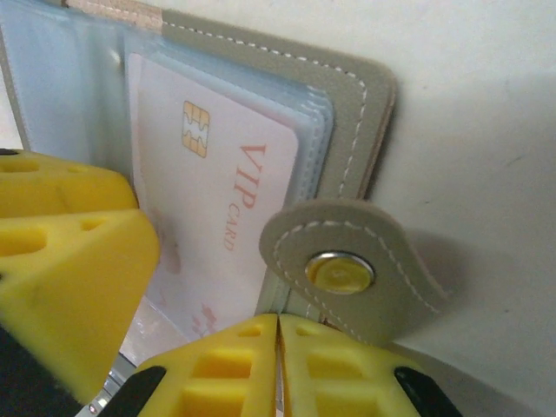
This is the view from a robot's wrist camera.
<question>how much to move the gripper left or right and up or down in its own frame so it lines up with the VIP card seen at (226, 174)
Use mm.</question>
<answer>left: 13 mm, up: 44 mm</answer>
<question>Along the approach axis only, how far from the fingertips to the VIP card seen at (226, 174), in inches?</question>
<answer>approx. 0.2 in</answer>
